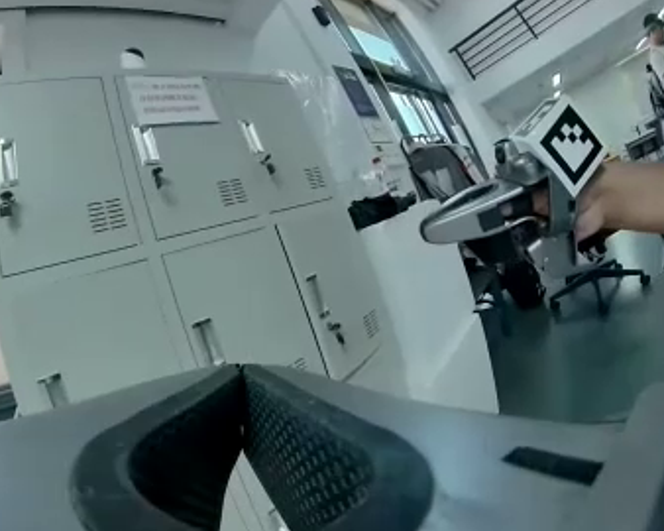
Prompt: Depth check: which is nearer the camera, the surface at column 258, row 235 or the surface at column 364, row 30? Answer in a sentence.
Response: In the depth comparison of the surface at column 258, row 235 and the surface at column 364, row 30, the closer one is the surface at column 258, row 235.

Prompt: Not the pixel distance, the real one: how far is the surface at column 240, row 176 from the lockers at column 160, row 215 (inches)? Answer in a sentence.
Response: Taking depth into account, the surface at column 240, row 176 and the lockers at column 160, row 215 are 9.5 in apart.

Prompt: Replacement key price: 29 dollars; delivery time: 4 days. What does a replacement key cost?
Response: 29 dollars.

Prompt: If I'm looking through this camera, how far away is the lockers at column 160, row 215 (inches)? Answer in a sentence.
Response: Seen from the camera, the lockers at column 160, row 215 lie at a depth of 20.8 in.

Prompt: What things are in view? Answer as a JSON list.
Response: ["lockers", "keys", "paper sign", "gripper", "black-and-white square marker", "hand", "chair", "window", "railing"]

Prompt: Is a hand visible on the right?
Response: Yes, it is.

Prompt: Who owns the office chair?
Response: Can't tell from the photo.

